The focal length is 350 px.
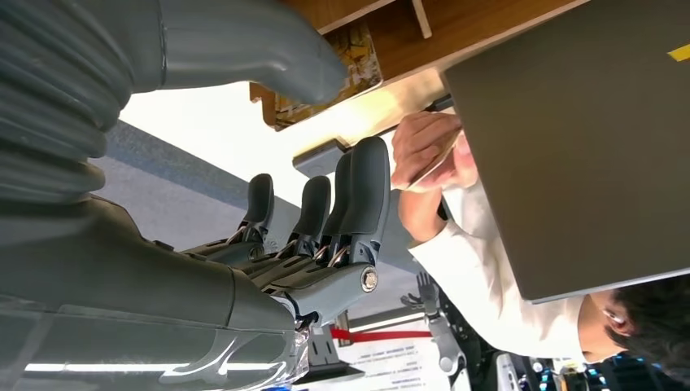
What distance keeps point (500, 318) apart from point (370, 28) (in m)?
0.644

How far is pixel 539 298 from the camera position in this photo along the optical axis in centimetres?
19.5

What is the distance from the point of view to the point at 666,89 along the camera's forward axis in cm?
22.4

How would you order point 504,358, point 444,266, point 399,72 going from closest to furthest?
point 399,72 → point 444,266 → point 504,358

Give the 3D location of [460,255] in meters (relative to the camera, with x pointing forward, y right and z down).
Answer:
(0.656, 0.220, 0.103)

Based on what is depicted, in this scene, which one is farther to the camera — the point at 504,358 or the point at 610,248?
the point at 504,358

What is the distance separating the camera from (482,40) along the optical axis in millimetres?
157

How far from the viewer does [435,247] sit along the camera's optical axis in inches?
25.55

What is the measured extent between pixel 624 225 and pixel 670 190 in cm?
3.1

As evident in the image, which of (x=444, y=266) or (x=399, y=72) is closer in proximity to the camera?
(x=399, y=72)

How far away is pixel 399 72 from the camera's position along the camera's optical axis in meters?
0.170

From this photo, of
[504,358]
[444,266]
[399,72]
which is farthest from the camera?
[504,358]

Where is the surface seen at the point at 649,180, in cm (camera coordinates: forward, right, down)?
(20.0, 17.6, -1.1)

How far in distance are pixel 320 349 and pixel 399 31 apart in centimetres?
134.6

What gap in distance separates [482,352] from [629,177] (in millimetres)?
1831

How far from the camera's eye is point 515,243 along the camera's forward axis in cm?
21.7

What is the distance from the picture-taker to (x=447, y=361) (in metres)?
1.652

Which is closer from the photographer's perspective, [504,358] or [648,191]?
[648,191]

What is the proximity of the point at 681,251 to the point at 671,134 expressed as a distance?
0.077 metres

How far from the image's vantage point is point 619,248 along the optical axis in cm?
18.9

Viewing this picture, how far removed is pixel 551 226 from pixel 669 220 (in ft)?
0.179

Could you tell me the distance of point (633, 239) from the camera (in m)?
0.188

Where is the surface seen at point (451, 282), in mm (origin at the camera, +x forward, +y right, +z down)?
(674, 207, 158)
